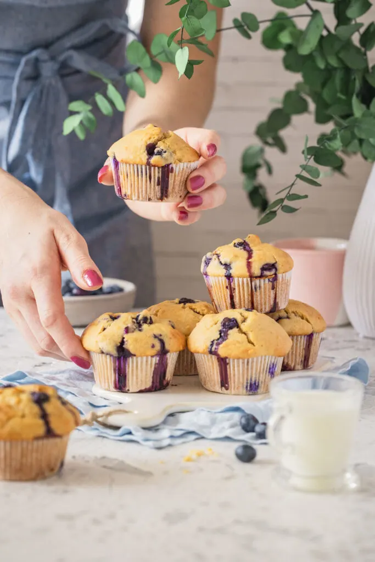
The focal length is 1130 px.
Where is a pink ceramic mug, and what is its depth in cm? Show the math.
Position in the image: (319, 275)
Endpoints: (305, 239), (336, 325)
Size in pixels = √((336 − 305)² + (325 − 239)²) = 91 px
Physical size ≈ 9.6 cm
Distance from the camera = focal length × physical size ÷ size in pixels = 1130 × 9.6 ÷ 91 = 119.2 cm
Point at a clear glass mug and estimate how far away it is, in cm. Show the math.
Position in the image: (314, 430)
Endpoints: (312, 372), (315, 490)
Size in pixels = √((315 − 312)² + (490 − 372)²) = 118 px
Physical size ≈ 7.7 cm
Distance from the camera = focal length × physical size ÷ size in pixels = 1130 × 7.7 ÷ 118 = 73.7 cm
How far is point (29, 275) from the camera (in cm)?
91.6
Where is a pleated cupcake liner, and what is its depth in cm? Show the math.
Position in the image: (238, 374)
Endpoints: (198, 372), (279, 374)
Size in pixels = √((279 − 198)² + (374 − 372)²) = 81 px
Physical size ≈ 6.3 cm
Distance from the camera = focal length × physical size ÷ size in pixels = 1130 × 6.3 ÷ 81 = 87.9 cm
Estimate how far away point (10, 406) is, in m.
0.736
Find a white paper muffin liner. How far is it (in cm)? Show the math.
Position in the image: (250, 291)
Endpoints: (209, 293), (289, 291)
Size in pixels = √((289 − 209)² + (293 − 291)²) = 80 px
Physical size ≈ 6.6 cm
Distance from the camera = focal length × physical size ÷ size in pixels = 1130 × 6.6 ÷ 80 = 93.2 cm
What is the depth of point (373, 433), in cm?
83.4
